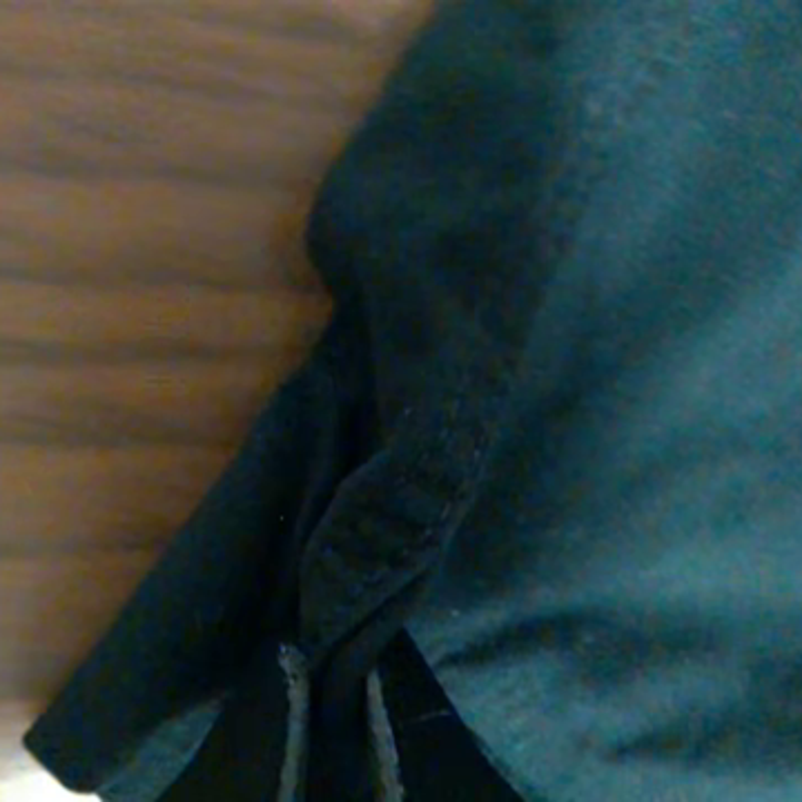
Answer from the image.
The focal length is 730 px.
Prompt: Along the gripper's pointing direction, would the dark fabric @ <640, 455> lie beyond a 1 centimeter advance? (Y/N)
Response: Y.

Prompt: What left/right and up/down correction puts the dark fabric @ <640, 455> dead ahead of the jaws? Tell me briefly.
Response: Approximately 5 centimeters to the right and 2 centimeters up.

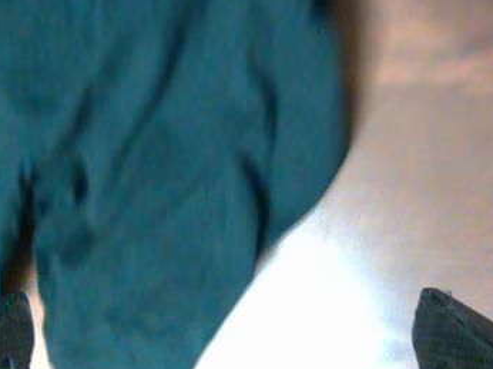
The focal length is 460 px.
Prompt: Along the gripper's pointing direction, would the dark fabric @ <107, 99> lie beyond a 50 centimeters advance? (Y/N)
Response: N.

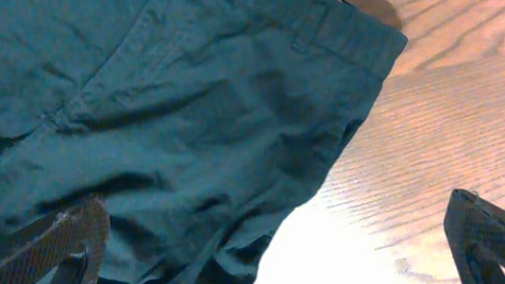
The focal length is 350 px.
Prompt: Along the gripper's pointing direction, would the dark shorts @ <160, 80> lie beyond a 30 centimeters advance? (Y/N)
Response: N.

